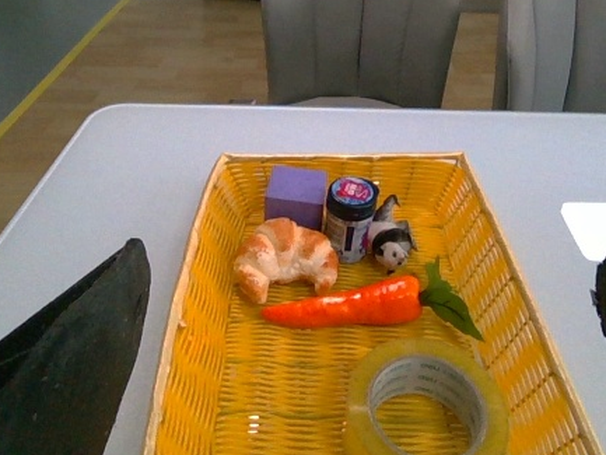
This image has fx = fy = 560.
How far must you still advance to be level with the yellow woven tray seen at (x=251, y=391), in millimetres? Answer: 201 mm more.
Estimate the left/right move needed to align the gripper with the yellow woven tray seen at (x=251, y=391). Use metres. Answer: Around 0.059 m to the left.
